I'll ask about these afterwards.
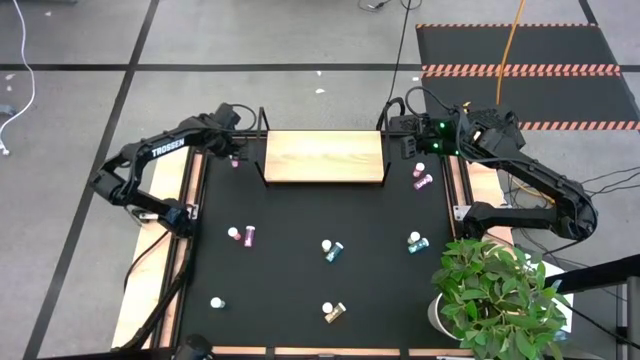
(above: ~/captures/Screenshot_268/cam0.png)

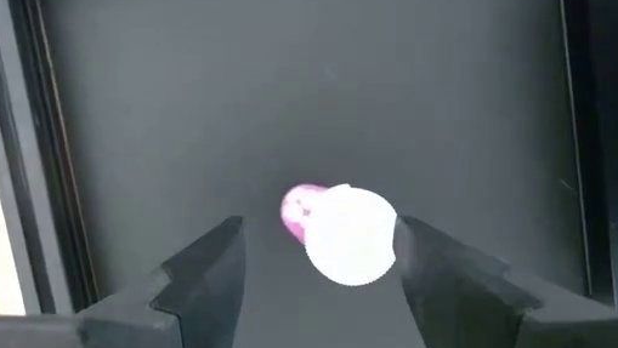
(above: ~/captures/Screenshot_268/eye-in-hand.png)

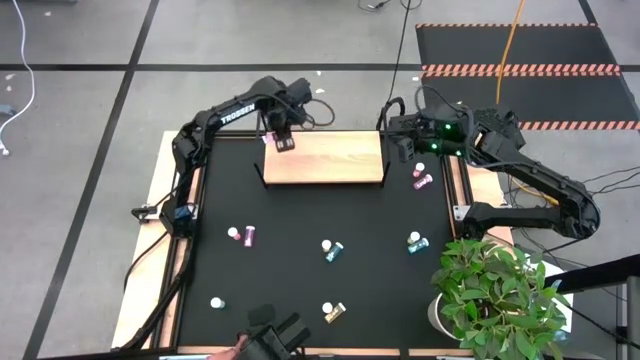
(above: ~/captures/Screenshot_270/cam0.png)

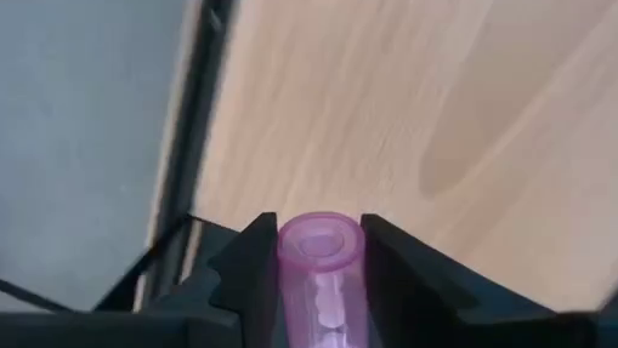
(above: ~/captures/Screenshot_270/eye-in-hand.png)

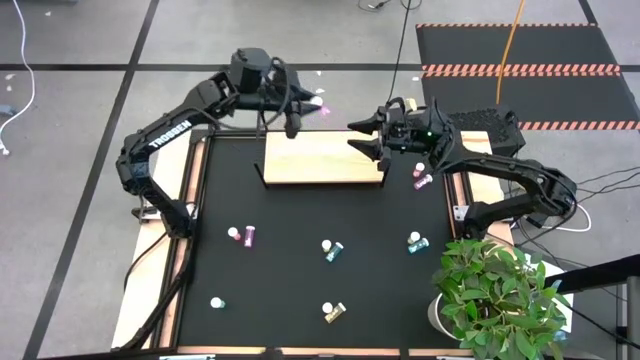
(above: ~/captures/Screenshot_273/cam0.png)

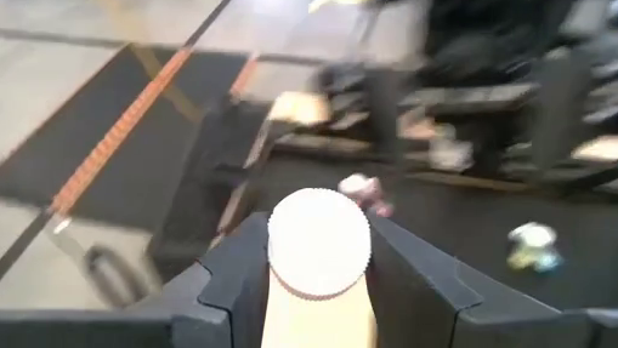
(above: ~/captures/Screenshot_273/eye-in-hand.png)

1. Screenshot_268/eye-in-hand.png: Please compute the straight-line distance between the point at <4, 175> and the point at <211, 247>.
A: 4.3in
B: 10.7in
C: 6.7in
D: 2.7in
A
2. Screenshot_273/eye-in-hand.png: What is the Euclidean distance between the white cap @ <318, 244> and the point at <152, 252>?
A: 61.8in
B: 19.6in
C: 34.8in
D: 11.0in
C
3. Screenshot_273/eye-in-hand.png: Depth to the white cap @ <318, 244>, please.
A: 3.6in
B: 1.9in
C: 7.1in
A
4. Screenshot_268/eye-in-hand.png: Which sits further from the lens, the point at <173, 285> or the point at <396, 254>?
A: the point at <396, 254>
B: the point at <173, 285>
A
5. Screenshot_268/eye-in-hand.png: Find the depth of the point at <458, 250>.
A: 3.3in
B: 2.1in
A
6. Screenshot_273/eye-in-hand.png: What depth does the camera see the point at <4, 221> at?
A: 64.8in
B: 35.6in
A
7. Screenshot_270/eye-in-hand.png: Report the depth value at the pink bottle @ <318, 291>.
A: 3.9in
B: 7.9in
A
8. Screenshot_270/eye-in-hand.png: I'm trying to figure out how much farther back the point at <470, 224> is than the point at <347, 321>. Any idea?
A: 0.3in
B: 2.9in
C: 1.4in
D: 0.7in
B
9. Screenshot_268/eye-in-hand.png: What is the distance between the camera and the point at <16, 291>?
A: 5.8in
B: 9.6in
A
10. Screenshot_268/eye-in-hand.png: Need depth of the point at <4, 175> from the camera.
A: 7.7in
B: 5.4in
B
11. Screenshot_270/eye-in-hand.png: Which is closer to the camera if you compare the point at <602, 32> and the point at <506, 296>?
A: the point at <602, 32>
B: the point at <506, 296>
B
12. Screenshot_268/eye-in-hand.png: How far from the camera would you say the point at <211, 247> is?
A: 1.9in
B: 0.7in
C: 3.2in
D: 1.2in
C
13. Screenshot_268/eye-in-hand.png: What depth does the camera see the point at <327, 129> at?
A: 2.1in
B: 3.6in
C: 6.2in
C
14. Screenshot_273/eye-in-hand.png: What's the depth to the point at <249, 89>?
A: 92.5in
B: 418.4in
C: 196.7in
A
